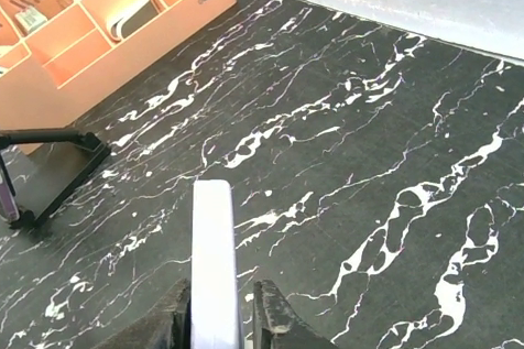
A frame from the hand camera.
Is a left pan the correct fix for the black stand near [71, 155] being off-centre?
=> yes
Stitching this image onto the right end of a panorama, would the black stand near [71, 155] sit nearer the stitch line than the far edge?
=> yes
